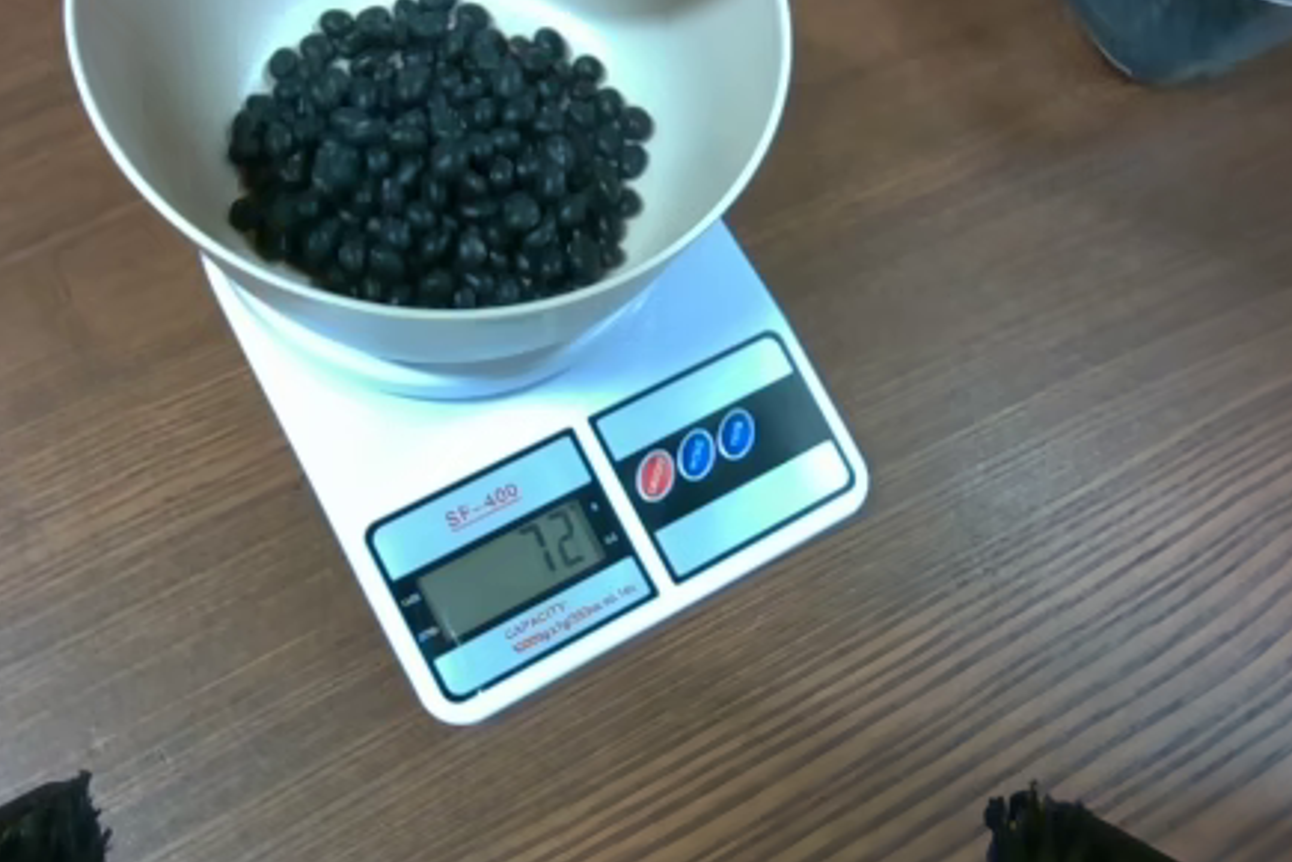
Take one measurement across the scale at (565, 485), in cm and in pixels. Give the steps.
Real size ~ 15.1 cm
Edge pixels: (321, 504), (762, 283)
Apparent size = sqrt((762 - 321)**2 + (504 - 283)**2) = 493 px
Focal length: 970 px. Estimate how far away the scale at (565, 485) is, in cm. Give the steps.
Depth = focal length * real size / apparent size = 970 * 15.1 / 493 = 29.7 cm
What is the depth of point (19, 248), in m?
0.303
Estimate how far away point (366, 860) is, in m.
0.267
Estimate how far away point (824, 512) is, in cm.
29.3
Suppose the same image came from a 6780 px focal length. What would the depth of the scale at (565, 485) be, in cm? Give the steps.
Depth = focal length * real size / apparent size = 6780 * 15.1 / 493 = 207.7 cm
